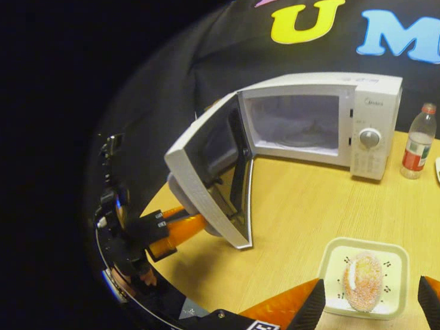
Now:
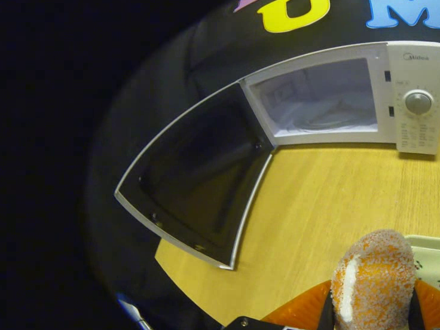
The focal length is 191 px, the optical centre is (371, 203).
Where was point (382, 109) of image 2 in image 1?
[343, 139]
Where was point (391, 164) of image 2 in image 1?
[344, 183]
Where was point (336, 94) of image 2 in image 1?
[312, 120]
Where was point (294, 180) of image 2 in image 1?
[266, 186]
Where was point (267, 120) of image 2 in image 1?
[252, 130]
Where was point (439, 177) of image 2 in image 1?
[379, 198]
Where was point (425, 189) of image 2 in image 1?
[365, 205]
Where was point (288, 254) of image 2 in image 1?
[255, 242]
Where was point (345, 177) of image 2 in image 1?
[306, 189]
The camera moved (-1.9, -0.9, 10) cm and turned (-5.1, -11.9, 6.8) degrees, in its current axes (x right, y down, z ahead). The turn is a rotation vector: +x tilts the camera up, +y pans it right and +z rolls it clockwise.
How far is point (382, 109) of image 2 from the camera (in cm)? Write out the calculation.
In image 1: (343, 139)
Lens distortion: too large to triangulate
Estimated depth ~ 30.5 cm
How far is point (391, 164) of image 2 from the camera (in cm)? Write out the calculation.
In image 1: (344, 183)
Lens distortion: too large to triangulate
Estimated depth ~ 35.4 cm
